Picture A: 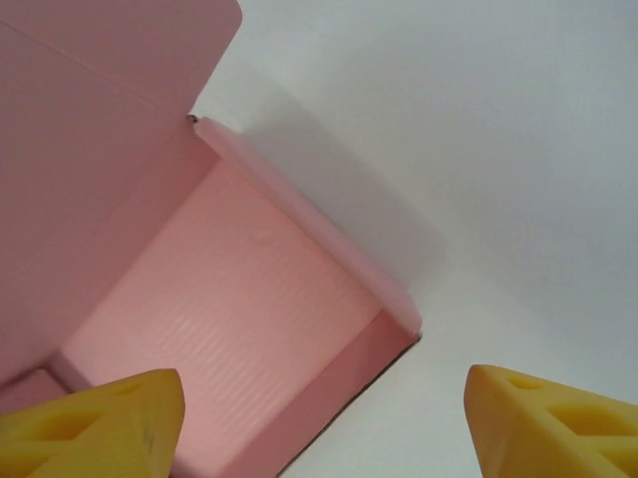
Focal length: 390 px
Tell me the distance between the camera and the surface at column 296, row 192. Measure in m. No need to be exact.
I'd estimate 0.17 metres.
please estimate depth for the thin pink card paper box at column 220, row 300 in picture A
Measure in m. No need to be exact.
0.17 metres or so.
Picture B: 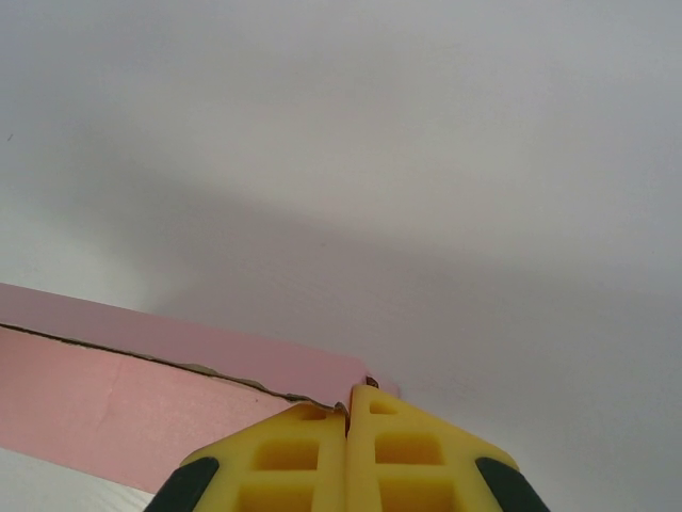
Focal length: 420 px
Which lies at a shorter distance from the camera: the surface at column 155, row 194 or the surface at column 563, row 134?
The surface at column 563, row 134 is in front.
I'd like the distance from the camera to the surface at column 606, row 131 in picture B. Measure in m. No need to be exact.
About 0.23 metres from the camera.
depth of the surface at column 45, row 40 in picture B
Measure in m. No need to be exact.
Looks like 0.35 metres.
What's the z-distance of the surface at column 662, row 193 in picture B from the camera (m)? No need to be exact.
The depth is 0.21 metres.
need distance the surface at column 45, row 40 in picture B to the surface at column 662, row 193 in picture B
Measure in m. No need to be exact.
It comes to 0.47 metres.
